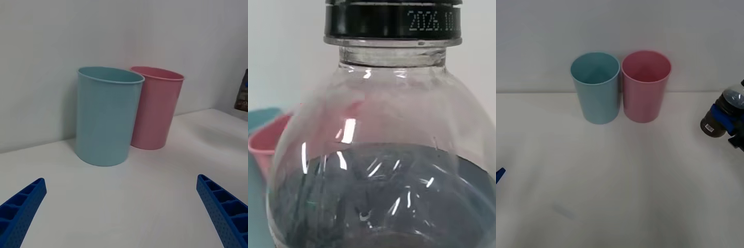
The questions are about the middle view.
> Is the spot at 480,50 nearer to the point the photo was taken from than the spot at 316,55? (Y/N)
Y.
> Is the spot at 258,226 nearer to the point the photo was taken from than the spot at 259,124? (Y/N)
Y.
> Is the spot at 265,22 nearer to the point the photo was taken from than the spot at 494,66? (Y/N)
N.
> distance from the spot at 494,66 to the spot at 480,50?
0.9 in.
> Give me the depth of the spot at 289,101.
20.4 in.
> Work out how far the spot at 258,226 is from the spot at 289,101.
7.8 in.
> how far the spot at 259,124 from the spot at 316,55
6.1 in.
